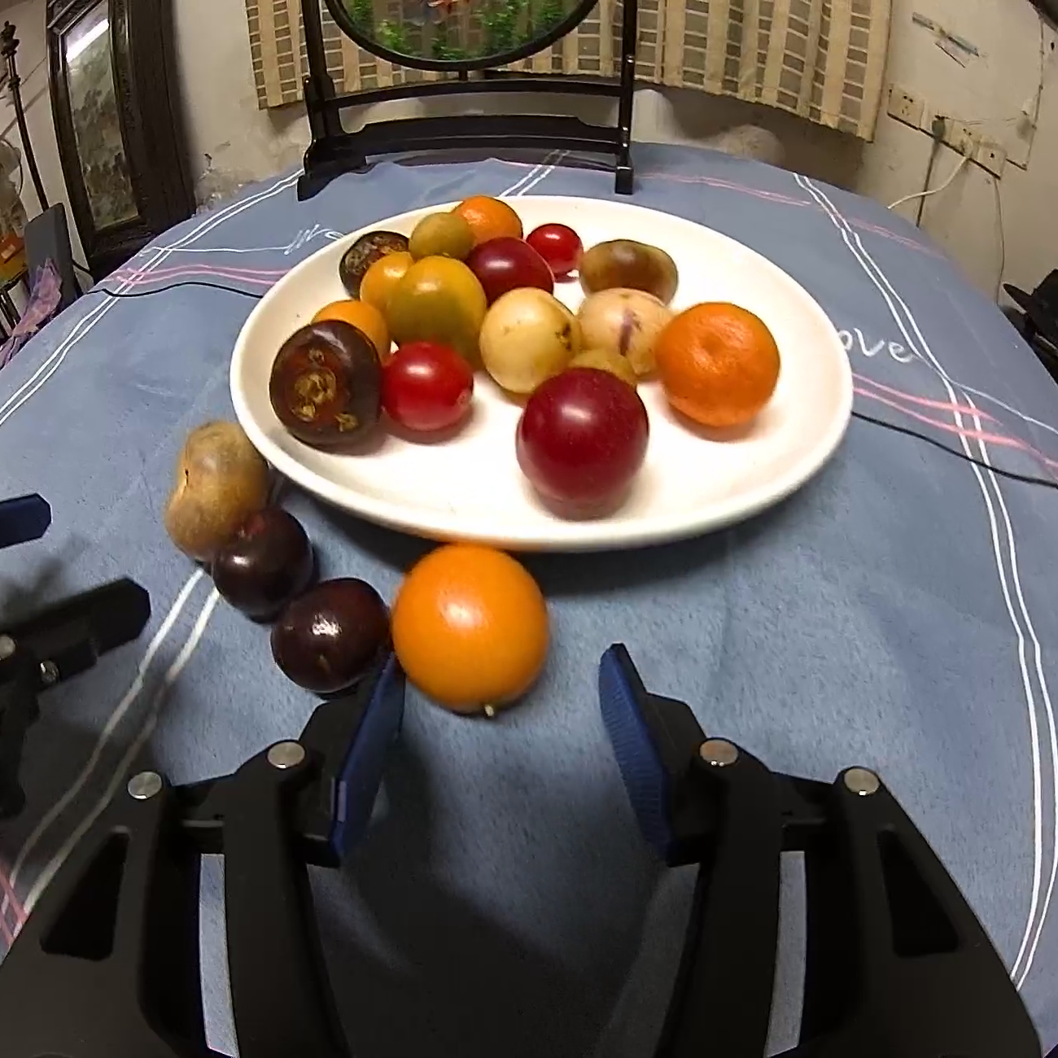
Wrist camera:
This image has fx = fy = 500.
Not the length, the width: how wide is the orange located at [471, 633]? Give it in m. 0.035 meters
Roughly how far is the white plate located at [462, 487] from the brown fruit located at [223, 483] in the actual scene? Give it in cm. 7.6 centimeters
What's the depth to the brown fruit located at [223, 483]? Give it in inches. 5.2 inches
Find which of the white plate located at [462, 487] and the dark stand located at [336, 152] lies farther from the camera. the dark stand
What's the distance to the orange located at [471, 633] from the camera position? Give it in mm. 103 millimeters
